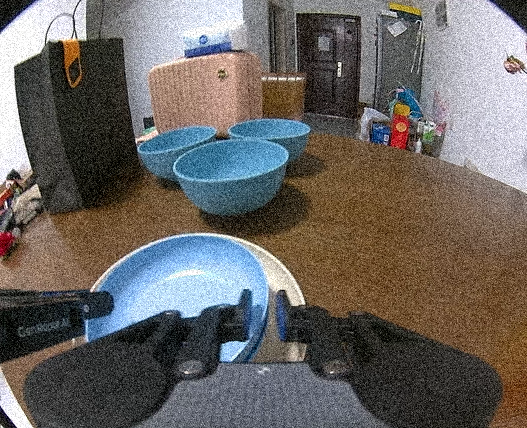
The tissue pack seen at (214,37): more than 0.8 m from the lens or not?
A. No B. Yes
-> A
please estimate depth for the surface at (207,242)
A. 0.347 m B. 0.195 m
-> B
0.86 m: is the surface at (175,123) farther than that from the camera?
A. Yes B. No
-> B
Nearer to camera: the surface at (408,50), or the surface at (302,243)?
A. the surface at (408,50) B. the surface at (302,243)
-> B
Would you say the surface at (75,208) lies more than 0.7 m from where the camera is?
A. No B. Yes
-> A
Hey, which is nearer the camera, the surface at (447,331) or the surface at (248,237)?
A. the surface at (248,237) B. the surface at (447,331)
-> B
